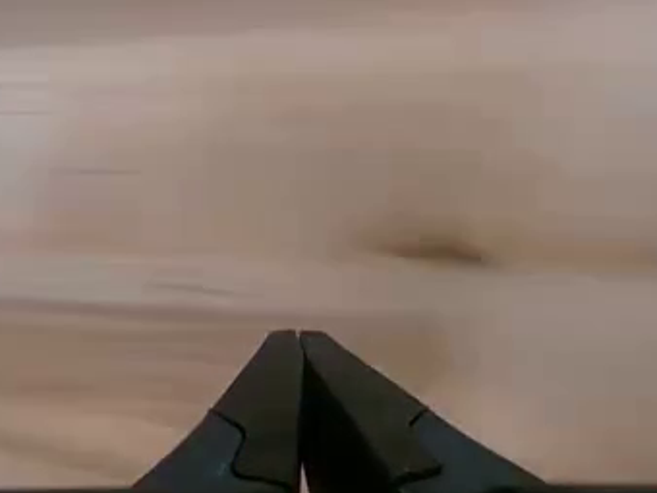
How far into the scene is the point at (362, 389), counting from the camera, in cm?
Roughly 8.1 centimeters.
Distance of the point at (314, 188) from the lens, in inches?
5.1 inches, roughly.
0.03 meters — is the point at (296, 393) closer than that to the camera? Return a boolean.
False
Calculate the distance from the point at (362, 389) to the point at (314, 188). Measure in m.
roughly 0.058 meters
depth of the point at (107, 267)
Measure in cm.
Roughly 14.2 centimeters.
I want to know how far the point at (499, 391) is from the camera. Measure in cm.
14.2 centimeters.
